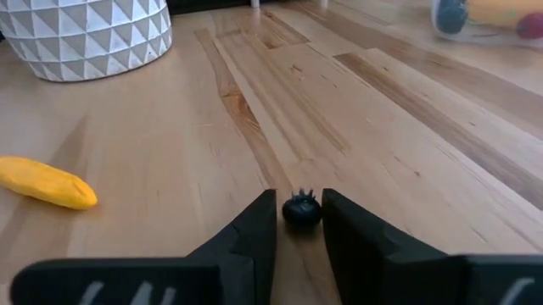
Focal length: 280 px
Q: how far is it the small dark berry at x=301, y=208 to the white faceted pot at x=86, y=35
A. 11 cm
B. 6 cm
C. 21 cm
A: C
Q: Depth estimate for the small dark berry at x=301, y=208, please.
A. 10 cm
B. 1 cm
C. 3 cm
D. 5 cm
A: A
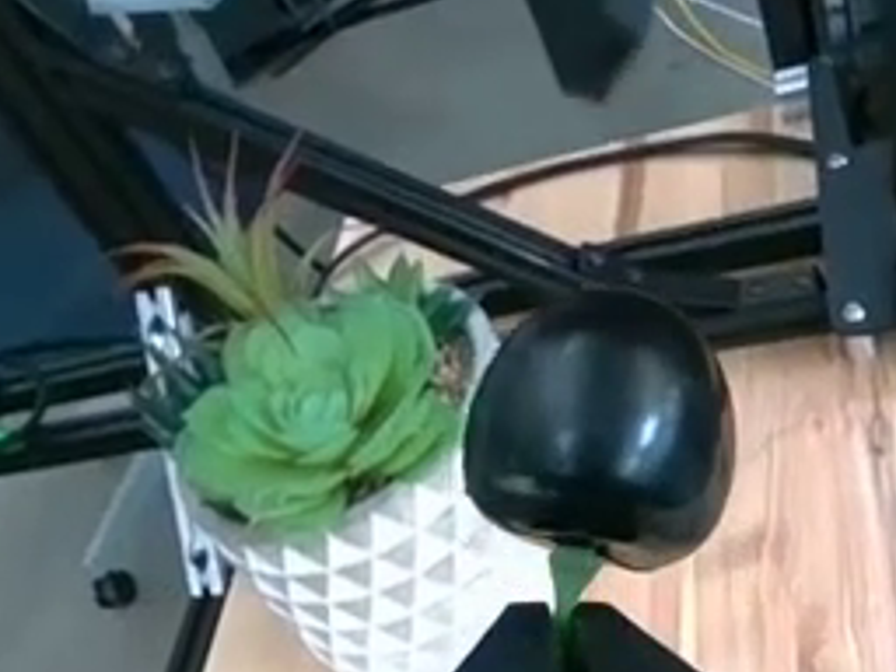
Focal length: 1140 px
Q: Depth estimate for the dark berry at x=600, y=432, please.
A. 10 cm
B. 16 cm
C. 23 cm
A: A
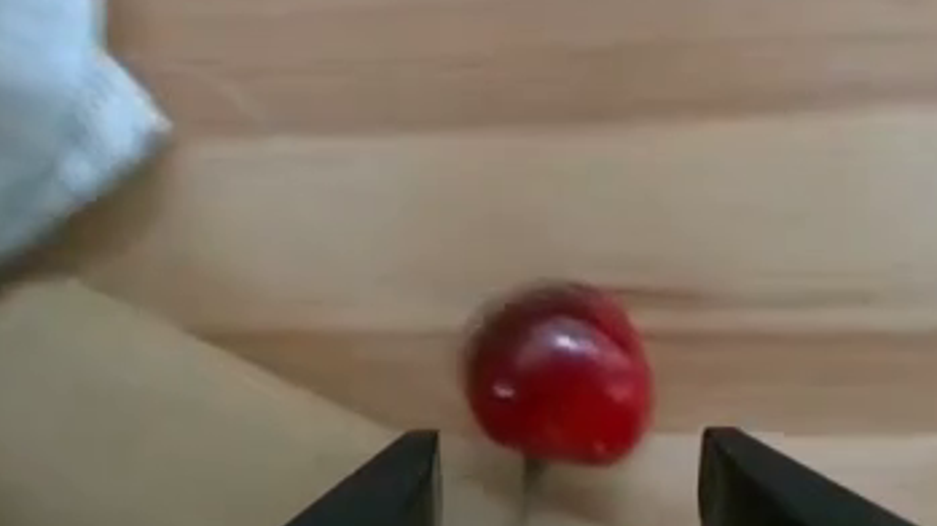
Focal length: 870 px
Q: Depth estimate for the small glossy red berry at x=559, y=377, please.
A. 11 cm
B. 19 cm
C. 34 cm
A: A
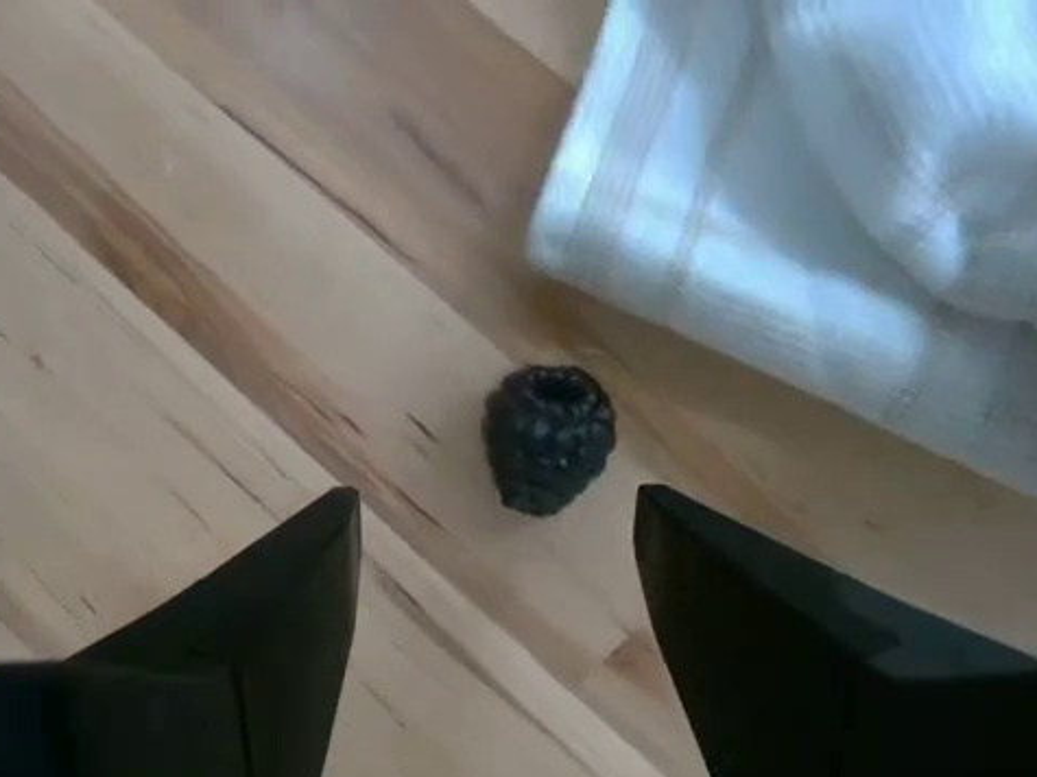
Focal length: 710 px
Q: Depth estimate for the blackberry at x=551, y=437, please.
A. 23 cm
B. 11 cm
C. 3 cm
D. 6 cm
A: B
